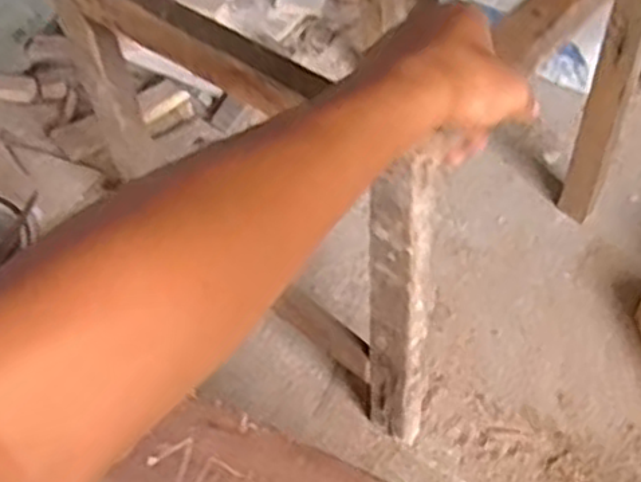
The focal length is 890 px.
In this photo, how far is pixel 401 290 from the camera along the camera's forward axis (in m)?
0.557

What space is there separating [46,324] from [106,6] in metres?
0.368

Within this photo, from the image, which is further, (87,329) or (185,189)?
(185,189)

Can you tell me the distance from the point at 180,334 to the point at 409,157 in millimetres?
214

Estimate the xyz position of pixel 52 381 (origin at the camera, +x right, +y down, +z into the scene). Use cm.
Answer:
(-7.3, 3.9, 25.2)

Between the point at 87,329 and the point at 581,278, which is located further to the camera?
the point at 581,278

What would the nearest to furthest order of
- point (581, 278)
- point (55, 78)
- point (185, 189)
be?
point (185, 189), point (581, 278), point (55, 78)

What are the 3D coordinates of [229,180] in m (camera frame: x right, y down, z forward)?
(-0.032, -0.022, 0.320)

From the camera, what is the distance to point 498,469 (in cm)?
70.1

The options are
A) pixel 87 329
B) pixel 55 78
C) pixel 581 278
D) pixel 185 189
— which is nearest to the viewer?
pixel 87 329

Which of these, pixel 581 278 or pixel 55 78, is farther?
pixel 55 78

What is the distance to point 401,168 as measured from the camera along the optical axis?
0.469 metres

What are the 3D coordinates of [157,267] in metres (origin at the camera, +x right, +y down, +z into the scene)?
(-0.050, 0.008, 0.279)

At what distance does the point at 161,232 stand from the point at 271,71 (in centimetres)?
25.6

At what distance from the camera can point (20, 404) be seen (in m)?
0.245

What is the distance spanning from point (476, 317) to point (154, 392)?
0.539 m

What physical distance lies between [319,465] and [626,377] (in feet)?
1.164

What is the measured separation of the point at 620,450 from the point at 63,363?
1.834ft

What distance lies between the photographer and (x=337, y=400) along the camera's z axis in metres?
0.752

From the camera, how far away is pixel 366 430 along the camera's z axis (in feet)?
2.403

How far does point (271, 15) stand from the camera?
3.496 feet

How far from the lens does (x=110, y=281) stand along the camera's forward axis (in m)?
0.269

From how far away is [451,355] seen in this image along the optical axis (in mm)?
765
